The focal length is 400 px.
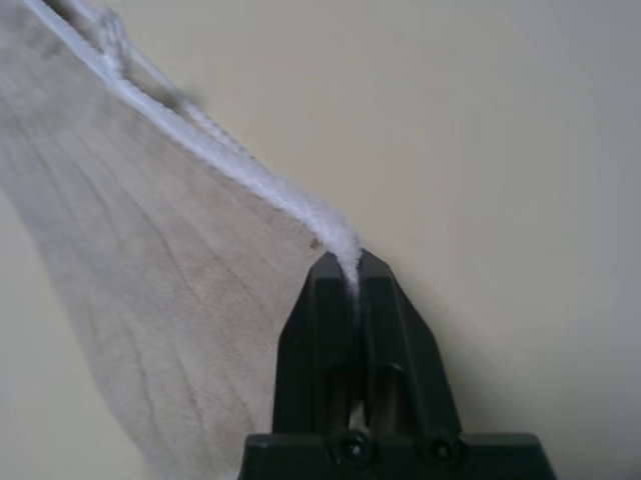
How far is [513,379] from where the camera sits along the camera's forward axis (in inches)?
5.47

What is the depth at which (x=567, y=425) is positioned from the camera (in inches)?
5.20

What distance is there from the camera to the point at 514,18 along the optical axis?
6.89 inches

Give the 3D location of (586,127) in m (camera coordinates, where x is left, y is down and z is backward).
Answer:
(-0.109, -0.045, -0.156)

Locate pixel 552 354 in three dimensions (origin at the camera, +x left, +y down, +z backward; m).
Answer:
(-0.084, 0.041, -0.138)

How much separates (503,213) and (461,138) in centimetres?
3.6

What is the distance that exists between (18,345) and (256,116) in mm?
152

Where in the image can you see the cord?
(336, 235)

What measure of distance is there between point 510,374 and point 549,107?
109 millimetres

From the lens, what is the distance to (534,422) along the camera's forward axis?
13.5 centimetres

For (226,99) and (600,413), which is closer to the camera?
(600,413)

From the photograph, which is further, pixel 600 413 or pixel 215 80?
pixel 215 80

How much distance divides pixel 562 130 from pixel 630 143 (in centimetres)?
2.4

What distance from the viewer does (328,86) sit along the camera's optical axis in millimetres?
182

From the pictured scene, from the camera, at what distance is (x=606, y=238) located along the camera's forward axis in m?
0.144

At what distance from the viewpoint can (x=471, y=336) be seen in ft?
0.475

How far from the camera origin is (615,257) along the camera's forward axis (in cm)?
14.2
